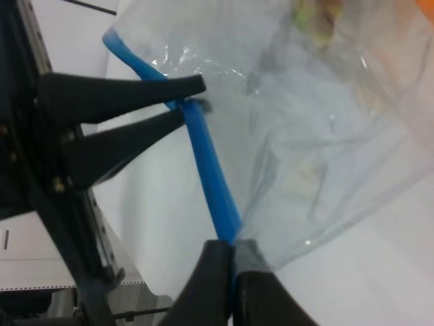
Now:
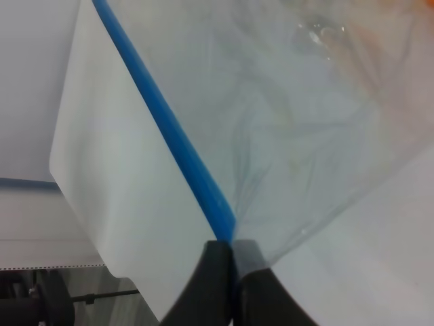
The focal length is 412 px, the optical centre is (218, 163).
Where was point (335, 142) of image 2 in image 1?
[368, 155]
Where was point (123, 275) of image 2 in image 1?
[163, 293]
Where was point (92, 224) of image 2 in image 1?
[130, 242]
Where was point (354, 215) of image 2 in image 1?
[391, 228]
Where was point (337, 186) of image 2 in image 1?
[372, 199]
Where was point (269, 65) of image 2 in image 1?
[298, 81]
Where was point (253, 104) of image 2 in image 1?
[283, 119]
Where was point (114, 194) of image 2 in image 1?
[150, 212]
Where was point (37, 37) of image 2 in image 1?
[74, 64]
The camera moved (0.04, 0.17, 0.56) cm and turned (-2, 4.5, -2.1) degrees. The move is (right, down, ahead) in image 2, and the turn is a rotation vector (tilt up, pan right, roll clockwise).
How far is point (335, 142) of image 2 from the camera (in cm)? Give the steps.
Match in image 1: (368, 155)
Lens distortion: small
Without the rotation = (368, 155) rotated by (2, -4.5, 2.1) degrees = (333, 146)
Parallax in y = 146 − 142 = 4 px, too small to triangulate
Depth ≈ 23.8 cm
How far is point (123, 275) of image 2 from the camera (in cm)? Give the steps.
Match in image 1: (163, 293)
Lens distortion: small
Without the rotation = (163, 293) rotated by (2, -4.5, 2.1) degrees = (126, 276)
Parallax in x = 126 − 123 = 3 px, too small to triangulate
Depth ≈ 45.2 cm
